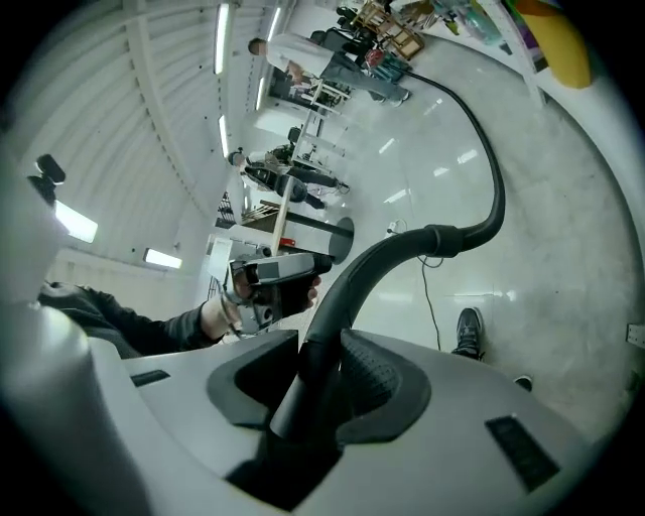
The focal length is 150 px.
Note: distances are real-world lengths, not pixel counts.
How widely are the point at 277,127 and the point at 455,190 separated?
6.337 m

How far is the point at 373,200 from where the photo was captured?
1.367m

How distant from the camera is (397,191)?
3.530ft

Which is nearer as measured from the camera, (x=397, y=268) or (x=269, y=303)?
(x=269, y=303)

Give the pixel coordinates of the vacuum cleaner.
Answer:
(375,69)

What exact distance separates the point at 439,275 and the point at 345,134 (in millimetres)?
2991

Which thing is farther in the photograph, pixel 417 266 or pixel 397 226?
pixel 397 226

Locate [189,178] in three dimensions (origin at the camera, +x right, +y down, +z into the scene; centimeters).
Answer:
(-266.7, -156.8, 236.7)

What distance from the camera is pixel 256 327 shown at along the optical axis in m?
0.219

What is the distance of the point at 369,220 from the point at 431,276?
2.625ft

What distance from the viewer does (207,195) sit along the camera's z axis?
351.8cm

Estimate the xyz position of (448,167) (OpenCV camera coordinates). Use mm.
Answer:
(767, -521, 672)

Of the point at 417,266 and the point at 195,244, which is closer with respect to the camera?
the point at 417,266

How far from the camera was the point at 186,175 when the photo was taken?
7.419 ft

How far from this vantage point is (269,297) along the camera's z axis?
237mm

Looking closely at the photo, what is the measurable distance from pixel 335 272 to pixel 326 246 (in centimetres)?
56.0

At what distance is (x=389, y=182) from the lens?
1.180 m

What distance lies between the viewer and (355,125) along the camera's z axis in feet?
6.847
